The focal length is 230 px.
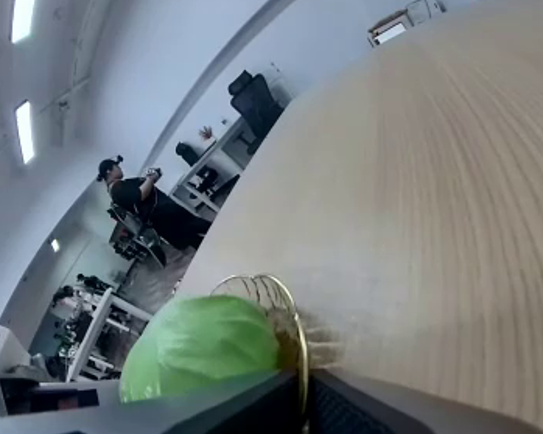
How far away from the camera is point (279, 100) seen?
296.1 cm

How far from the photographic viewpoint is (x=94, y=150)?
176.79 inches

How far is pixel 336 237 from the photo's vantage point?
6.50 inches

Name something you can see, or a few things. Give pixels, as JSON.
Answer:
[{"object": "vegetable", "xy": [201, 344]}]

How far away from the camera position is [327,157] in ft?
0.879

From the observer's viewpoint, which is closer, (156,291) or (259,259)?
(259,259)

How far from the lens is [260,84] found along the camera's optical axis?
8.704 ft

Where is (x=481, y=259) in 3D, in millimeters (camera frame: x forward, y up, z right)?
(82, -16, 95)

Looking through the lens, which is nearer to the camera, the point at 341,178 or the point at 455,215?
the point at 455,215

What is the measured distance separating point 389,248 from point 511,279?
0.067 m

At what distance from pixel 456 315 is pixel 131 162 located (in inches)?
218.10

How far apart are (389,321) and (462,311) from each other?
0.034 meters

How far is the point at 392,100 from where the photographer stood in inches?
10.03

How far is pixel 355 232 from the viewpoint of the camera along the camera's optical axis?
0.155 metres

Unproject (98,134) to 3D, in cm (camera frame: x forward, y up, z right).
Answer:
(419.6, 171.9, -340.1)

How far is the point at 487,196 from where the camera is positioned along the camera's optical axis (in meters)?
0.098

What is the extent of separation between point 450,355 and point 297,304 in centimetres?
9.8

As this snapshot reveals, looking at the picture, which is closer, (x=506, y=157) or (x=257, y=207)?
(x=506, y=157)
